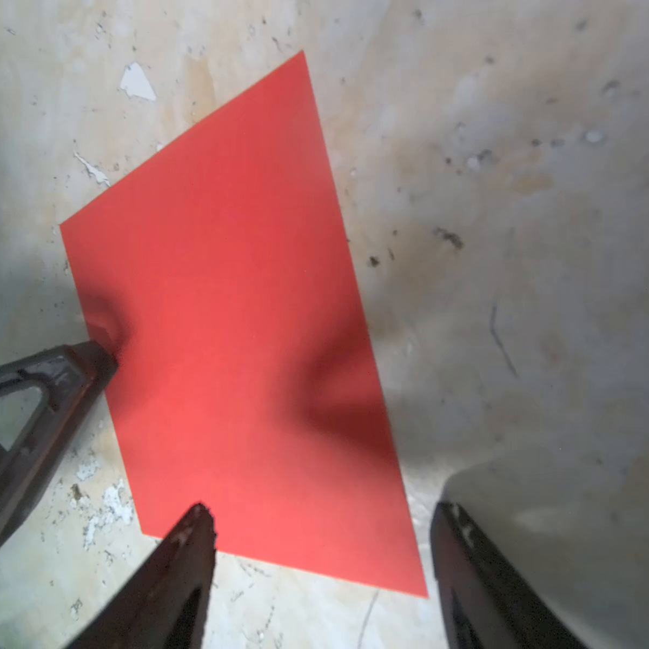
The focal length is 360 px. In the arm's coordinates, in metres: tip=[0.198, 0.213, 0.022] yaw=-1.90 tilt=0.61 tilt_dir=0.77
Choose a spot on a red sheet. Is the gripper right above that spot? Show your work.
Red sheet: at (209, 255)
Going straight down, the gripper lands at: (347, 484)
Gap right in the picture ≈ -0.054 m
Gap up in the picture ≈ 0.063 m
Picture right, in the arm's axes = (cos(yaw), sin(yaw)) = (cos(-1.90), sin(-1.90)) = (-0.323, -0.946)
Picture up, in the arm's axes = (-sin(yaw), cos(yaw)) = (0.946, -0.323)
Move = gap right × picture right + gap up × picture up = -0.054 × (-0.323, -0.946) + 0.063 × (0.946, -0.323) = (0.077, 0.031) m
Target = tip + move = (0.198, 0.213) + (0.077, 0.031) = (0.275, 0.244) m
Distance to move = √(0.077² + 0.031²) = 0.083 m
Lined up (within 0.02 m)? 0.083 ≥ 0.02, so no
